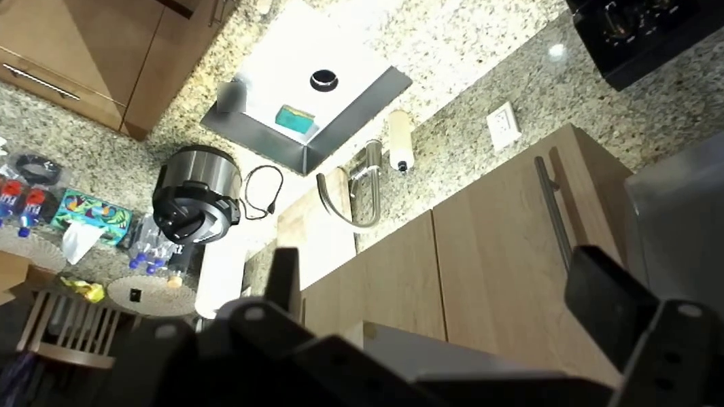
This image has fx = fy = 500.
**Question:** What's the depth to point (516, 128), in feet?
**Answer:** approx. 3.8 feet

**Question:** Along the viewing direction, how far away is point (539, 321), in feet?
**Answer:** approx. 1.9 feet

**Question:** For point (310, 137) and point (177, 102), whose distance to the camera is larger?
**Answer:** point (310, 137)

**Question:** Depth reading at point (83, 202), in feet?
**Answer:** approx. 5.5 feet

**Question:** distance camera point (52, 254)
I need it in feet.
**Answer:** approx. 6.1 feet

